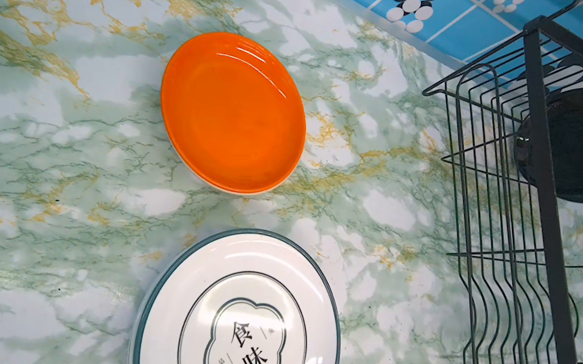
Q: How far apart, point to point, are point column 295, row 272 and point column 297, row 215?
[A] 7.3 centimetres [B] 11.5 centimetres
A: A
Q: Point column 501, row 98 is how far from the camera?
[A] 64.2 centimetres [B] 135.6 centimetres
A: A
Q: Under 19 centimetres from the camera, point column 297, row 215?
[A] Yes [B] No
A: B
